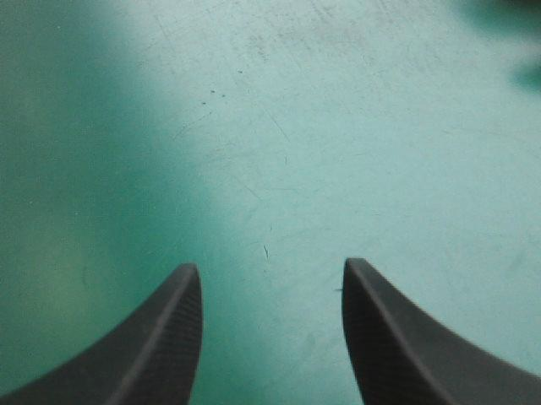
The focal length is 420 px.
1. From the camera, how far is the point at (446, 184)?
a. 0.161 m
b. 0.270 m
b. 0.270 m
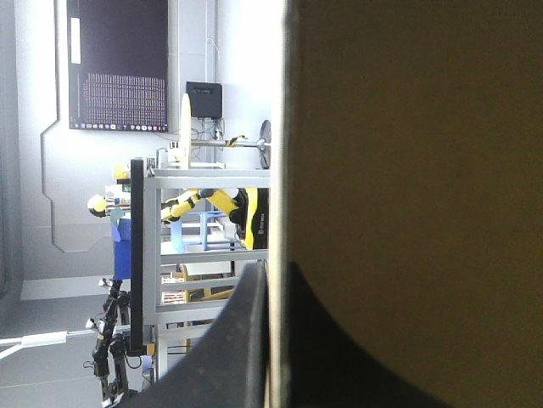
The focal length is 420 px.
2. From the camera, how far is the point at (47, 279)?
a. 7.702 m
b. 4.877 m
b. 4.877 m
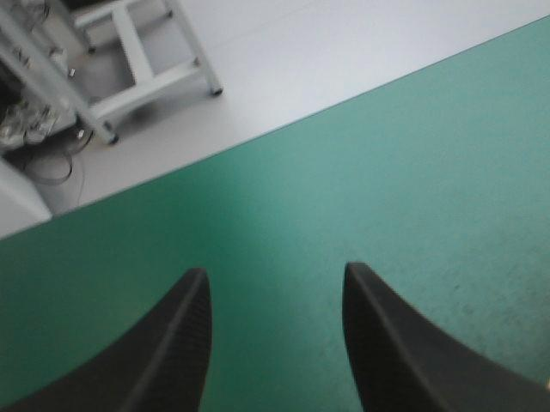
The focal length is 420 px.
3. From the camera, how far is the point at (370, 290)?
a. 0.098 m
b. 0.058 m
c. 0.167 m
a. 0.098 m
